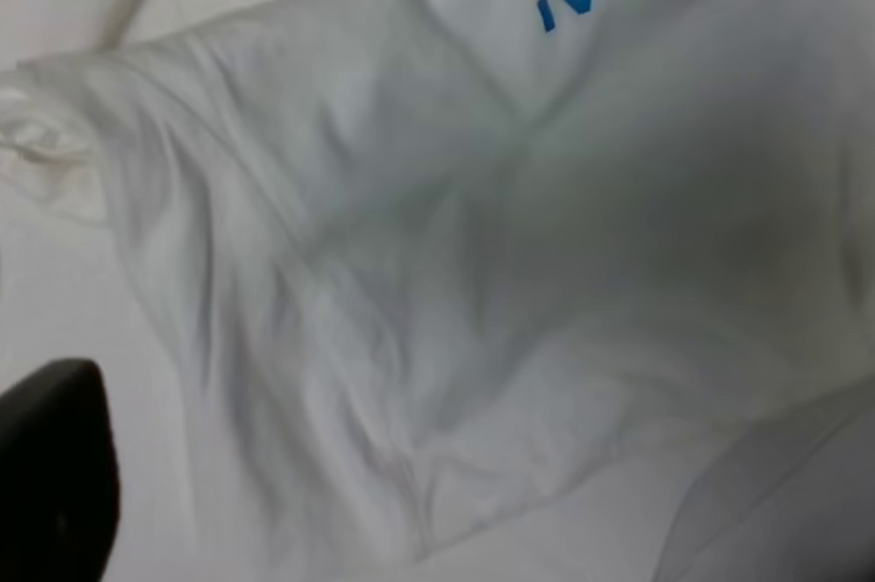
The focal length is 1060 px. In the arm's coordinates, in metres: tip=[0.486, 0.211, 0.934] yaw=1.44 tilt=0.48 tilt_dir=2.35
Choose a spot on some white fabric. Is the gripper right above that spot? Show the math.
White fabric: pixel (456, 253)
Going straight down, the gripper lands at: (284, 253)
Gap right in the image: about 0.053 m
Gap up in the image: about -0.003 m
Image right, in the arm's axes = (cos(yaw), sin(yaw)) = (cos(1.44), sin(1.44)) = (0.130, 0.991)
Image up, in the arm's axes = (-sin(yaw), cos(yaw)) = (-0.991, 0.130)
Move = gap right * image right + gap up * image up = 0.053 * (0.130, 0.991) + (-0.003) * (-0.991, 0.130) = (0.010, 0.052) m
New position = tip + move = (0.486, 0.211) + (0.010, 0.052) = (0.496, 0.263) m
Distance to move = sqrt(0.010^2 + 0.052^2) = 0.053 m
Lined up (within 0.02 m)? 0.053 >= 0.02, so no
